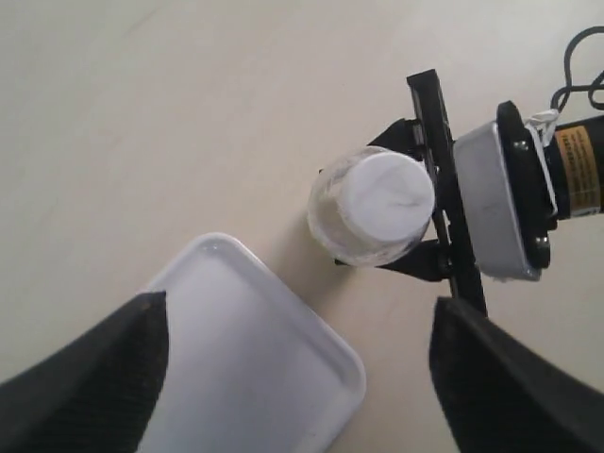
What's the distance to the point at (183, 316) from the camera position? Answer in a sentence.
The picture puts the point at (183, 316) at a depth of 0.401 m.
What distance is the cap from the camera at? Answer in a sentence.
From where the picture was taken, the cap is about 0.207 m away.
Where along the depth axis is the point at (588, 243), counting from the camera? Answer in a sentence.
In this image, the depth of the point at (588, 243) is roughly 0.456 m.
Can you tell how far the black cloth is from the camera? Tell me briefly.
There isn't a black cloth in this view.
